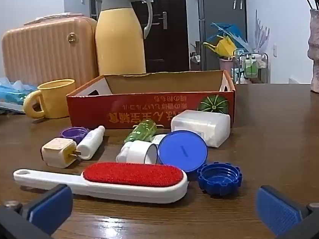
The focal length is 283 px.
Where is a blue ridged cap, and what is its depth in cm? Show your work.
Pixel: (219, 178)
Endpoints: (197, 179), (242, 179)
Apparent size = 242 − 197 = 45 px
Real size ≈ 5.4 cm
Distance = focal length × real size ÷ apparent size = 283 × 5.4 ÷ 45 = 34.0 cm
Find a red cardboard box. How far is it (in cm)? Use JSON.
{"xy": [151, 109], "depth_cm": 52.4}
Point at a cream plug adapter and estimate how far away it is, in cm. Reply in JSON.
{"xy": [59, 152], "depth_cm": 39.8}
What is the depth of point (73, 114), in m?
0.549
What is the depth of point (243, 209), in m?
0.294
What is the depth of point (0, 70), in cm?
303.8
